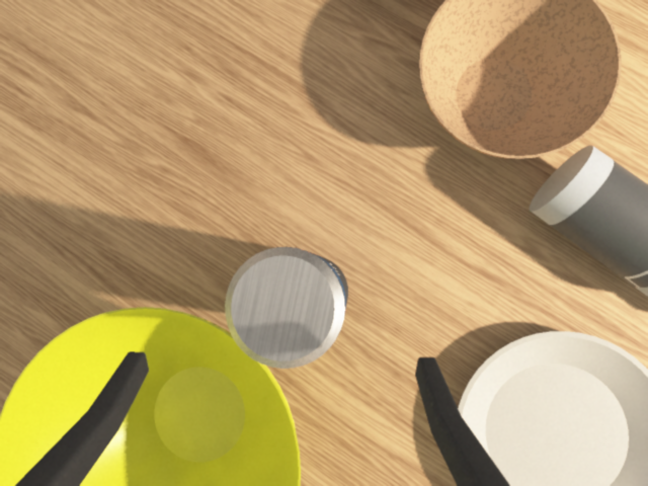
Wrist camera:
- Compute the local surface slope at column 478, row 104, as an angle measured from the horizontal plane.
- 0 deg.
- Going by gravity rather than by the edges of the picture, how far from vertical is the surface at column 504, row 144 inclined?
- 40 deg.
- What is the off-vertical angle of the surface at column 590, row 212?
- 55 deg.
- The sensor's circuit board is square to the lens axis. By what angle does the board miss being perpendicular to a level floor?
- 85 deg.
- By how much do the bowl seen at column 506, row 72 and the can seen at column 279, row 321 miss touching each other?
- 11.1 cm.
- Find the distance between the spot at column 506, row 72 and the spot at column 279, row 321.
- 25.9 cm.
